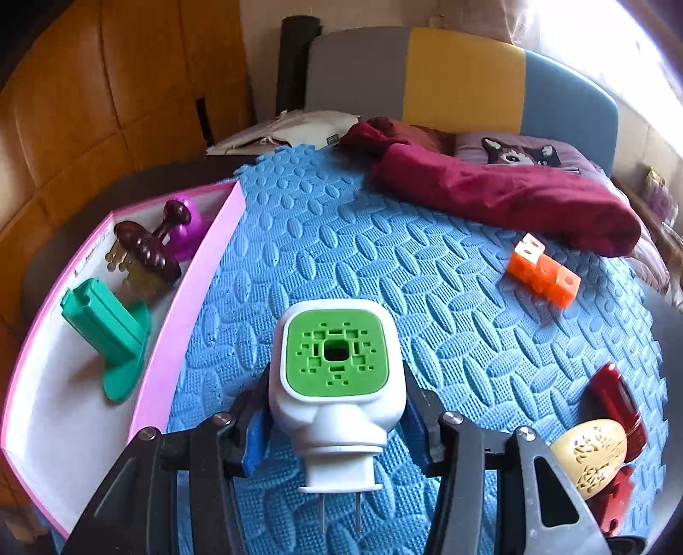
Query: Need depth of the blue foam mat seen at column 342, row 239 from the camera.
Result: Close to 200 mm.
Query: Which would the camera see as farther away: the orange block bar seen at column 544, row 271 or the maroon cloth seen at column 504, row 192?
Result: That would be the maroon cloth.
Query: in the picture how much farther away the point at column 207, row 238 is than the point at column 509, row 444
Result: Roughly 96 mm farther from the camera.
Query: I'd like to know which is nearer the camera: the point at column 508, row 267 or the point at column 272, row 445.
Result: The point at column 272, row 445 is in front.
